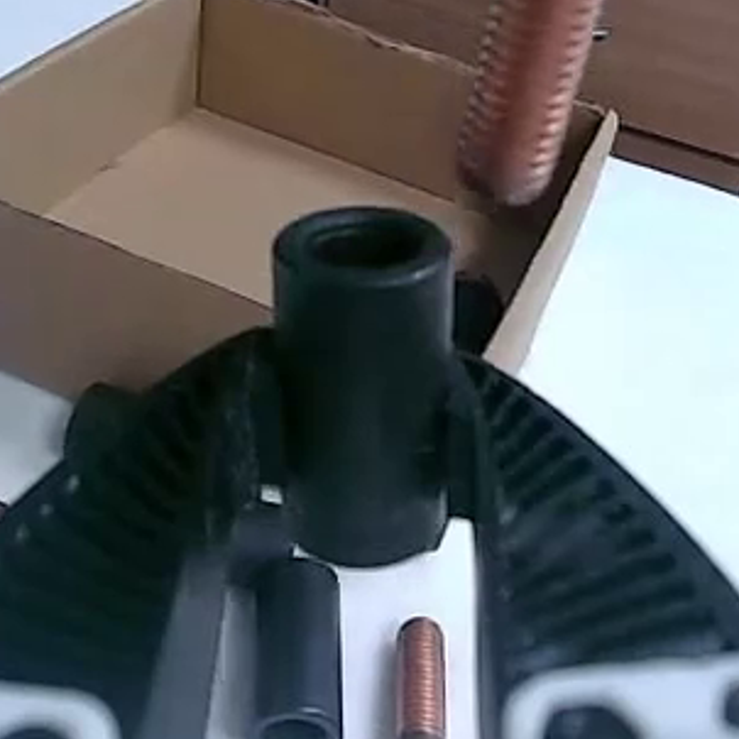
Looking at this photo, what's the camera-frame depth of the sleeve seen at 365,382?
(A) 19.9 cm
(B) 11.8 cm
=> (B)
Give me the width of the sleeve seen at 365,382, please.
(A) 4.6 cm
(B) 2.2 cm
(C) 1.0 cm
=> (B)
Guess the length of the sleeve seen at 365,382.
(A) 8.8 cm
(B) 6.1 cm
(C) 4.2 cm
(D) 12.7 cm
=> (C)
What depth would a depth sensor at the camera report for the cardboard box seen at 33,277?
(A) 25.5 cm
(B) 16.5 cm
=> (A)
